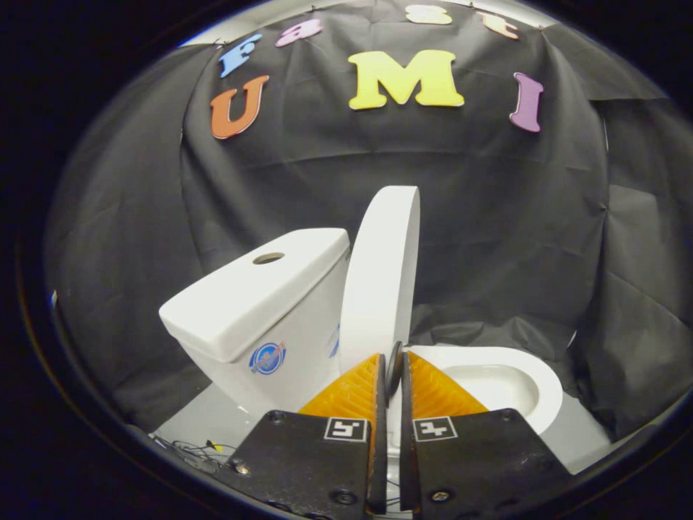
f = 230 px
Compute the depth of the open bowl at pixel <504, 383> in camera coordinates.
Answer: 329 mm.
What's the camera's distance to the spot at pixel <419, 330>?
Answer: 860 mm.
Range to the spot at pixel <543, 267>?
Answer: 597 mm.
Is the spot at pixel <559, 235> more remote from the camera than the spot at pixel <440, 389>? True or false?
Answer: True.
